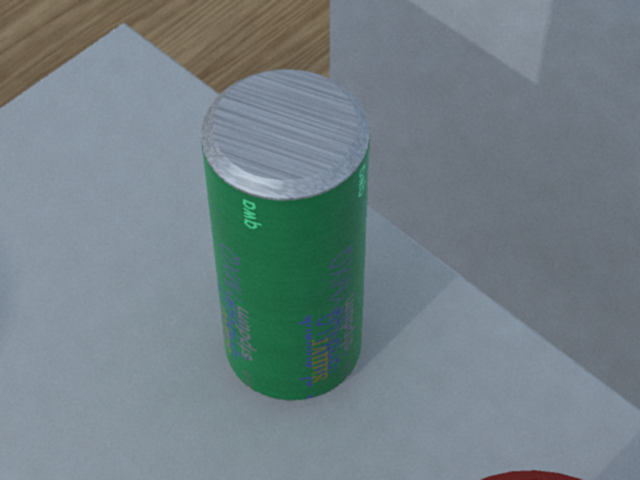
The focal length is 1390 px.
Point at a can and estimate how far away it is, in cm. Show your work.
Position in the image: (288, 229)
Edges: (213, 243), (365, 226)
Size in the image = √((365 - 213)² + (243 - 226)²) = 153 px
True size ≈ 5.1 cm
Distance from the camera = focal length × true size / size in the image = 1390 × 5.1 / 153 = 46.3 cm
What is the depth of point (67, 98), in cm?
61.8
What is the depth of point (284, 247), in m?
0.442
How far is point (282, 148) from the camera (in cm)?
42.7
